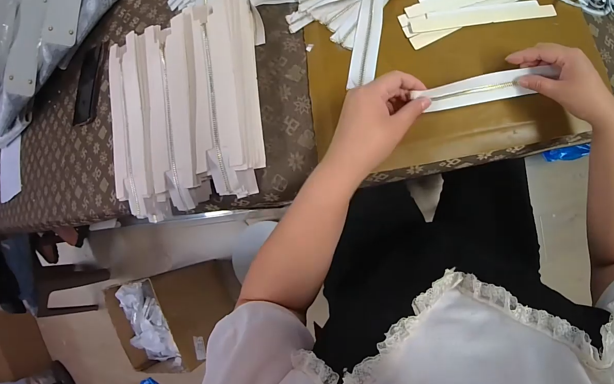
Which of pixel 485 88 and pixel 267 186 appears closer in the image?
pixel 485 88

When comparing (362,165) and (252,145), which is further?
(252,145)

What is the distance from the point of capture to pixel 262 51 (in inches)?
16.29

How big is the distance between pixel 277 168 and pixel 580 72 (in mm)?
369

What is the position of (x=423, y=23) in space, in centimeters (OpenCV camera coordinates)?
(14.4, -21.5, 34.4)

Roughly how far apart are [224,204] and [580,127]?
506 mm

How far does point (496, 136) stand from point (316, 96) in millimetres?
230

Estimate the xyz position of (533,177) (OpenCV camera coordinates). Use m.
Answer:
(0.756, -0.029, 0.871)

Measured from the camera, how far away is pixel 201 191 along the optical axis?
405 millimetres

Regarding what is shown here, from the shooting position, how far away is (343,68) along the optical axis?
0.37m

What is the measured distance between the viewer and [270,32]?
41.2 centimetres

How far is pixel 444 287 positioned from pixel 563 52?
27.2 cm

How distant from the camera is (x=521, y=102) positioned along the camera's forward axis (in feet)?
1.00

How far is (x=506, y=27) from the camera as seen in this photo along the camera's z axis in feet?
1.04

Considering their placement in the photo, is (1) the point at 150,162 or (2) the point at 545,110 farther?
(1) the point at 150,162

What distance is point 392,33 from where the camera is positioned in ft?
1.17

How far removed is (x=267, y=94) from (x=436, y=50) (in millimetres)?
228

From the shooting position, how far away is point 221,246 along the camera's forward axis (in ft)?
4.19

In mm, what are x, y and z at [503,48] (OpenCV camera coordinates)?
(246, -180, 315)

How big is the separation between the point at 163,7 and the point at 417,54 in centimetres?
46.3

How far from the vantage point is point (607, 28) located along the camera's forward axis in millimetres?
275
